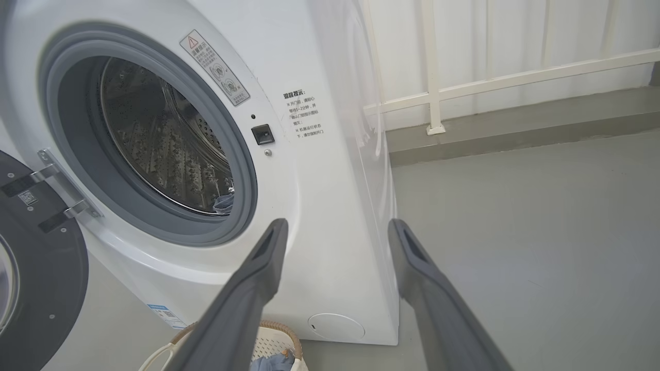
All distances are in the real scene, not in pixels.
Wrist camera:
point 296,114 distance from point 67,169: 42.8 cm
measured distance point 430,129 to point 376,187: 74.6 cm
camera range to point 103,182: 41.3 cm
viewer distance to point 67,169: 39.4 cm
range to point 376,187: 38.0 cm
point 430,129 distance from viewpoint: 100.9 cm
depth to point 320,224: 31.6 cm
